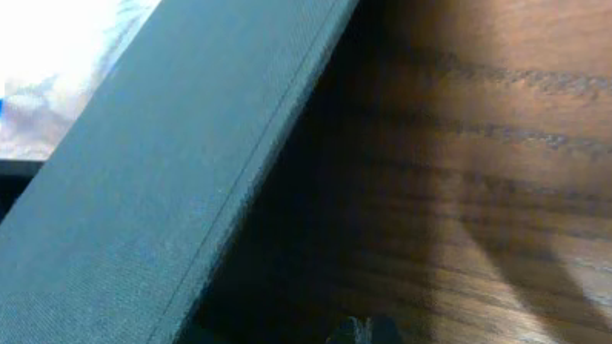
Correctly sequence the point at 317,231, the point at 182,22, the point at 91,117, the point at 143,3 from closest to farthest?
the point at 317,231, the point at 182,22, the point at 91,117, the point at 143,3

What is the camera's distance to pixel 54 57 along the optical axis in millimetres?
528

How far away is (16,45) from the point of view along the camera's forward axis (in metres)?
0.740

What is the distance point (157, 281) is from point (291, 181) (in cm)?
8.9

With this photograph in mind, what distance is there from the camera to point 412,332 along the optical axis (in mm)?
129

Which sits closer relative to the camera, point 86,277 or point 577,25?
point 577,25

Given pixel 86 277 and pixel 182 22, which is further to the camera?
pixel 182 22

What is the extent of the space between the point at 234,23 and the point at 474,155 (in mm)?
86

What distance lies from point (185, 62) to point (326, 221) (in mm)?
73

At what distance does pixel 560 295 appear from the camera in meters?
0.099

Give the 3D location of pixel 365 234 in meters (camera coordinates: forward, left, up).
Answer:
(0.147, -0.018, -0.018)

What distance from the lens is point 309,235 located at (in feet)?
0.551

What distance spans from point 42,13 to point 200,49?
0.526m

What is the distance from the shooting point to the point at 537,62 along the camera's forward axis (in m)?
0.108

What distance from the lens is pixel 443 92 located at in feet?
0.421

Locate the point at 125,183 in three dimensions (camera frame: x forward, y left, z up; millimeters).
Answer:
(143, 49, -3)

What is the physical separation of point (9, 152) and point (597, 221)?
0.755 m

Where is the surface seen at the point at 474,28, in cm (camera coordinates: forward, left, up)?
(12.3, -4.3, 3.6)

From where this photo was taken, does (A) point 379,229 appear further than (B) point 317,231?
No

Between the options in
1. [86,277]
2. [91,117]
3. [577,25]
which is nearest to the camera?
[577,25]

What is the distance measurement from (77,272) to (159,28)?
0.152m

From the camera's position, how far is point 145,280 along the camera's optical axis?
98mm

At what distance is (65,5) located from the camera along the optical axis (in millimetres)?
511
